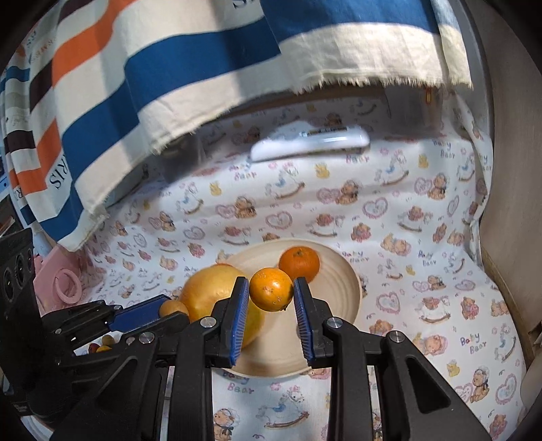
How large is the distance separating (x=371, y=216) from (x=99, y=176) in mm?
356

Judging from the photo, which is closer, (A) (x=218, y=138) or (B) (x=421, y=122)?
(B) (x=421, y=122)

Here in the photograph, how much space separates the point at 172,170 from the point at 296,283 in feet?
0.860

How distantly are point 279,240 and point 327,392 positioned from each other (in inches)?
8.22

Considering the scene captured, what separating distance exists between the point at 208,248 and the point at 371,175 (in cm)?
26.5

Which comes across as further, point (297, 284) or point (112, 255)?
point (112, 255)

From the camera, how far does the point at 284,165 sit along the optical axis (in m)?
0.228

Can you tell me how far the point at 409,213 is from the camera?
0.237 meters

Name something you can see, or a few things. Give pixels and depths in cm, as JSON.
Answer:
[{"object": "small orange fruit", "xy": [271, 289], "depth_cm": 12.0}]

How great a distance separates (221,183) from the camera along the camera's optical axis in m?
0.250

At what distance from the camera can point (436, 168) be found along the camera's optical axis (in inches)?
7.57

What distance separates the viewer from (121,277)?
370 millimetres

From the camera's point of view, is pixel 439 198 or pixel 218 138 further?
pixel 218 138

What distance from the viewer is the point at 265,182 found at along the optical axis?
23.8 centimetres

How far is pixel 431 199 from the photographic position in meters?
0.215

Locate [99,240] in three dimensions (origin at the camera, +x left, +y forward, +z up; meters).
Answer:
(0.389, 0.353, -0.027)

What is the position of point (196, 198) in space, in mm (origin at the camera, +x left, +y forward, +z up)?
(99, 264, 40)

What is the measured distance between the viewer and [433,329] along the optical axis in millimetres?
154
